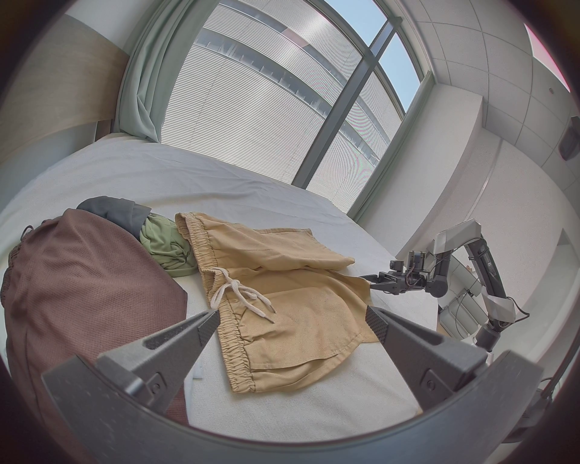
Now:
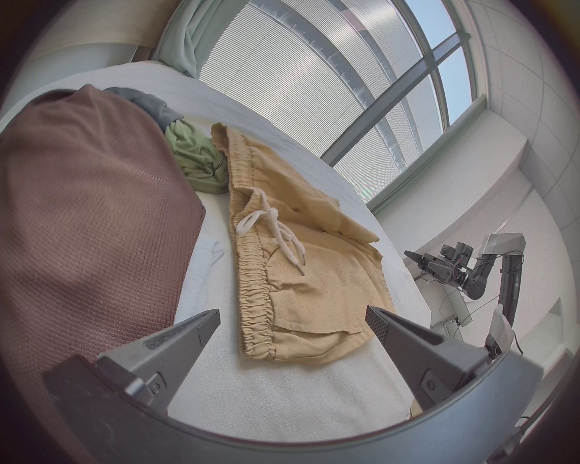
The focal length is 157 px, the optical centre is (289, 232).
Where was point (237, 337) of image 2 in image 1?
[227, 380]
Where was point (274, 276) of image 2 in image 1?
[246, 333]
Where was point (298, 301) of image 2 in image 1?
[268, 346]
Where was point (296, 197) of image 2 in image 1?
[254, 260]
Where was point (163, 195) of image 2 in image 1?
[154, 298]
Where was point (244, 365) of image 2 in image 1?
[236, 397]
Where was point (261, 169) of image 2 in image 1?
[219, 248]
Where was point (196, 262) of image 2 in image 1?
hidden
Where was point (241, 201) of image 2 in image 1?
[210, 279]
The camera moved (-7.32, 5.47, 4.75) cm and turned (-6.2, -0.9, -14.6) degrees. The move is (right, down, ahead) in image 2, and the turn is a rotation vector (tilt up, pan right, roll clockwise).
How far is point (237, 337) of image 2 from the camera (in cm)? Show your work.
Same point in image 1: (227, 380)
Lens distortion: too large to triangulate
Depth by eye ≈ 11.2 cm
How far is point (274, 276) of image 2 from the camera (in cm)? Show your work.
Same point in image 1: (246, 333)
Lens distortion: too large to triangulate
Depth by eye ≈ 16.2 cm
